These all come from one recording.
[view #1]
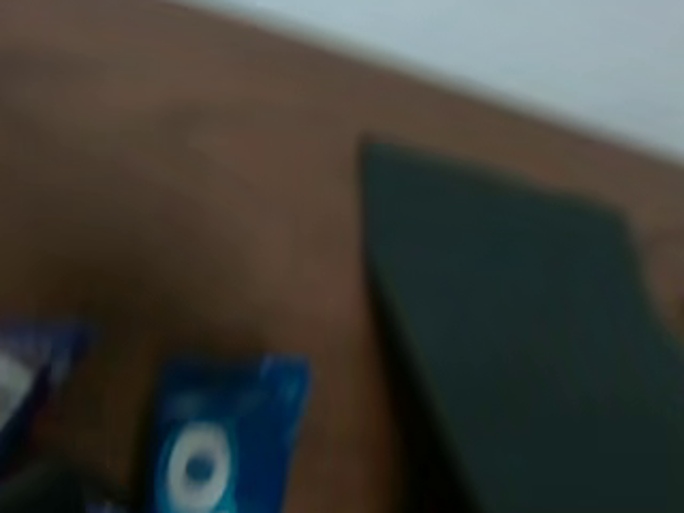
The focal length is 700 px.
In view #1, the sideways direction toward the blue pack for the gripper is left.
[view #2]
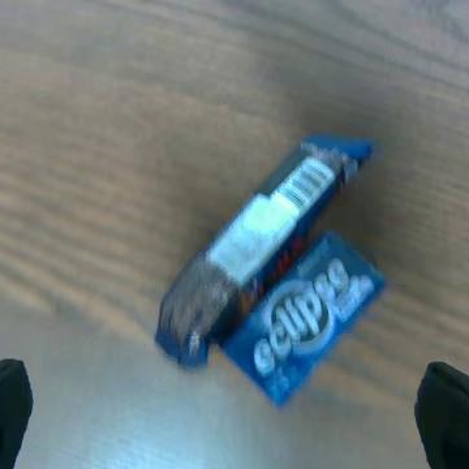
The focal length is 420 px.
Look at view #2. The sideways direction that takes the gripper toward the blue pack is right.
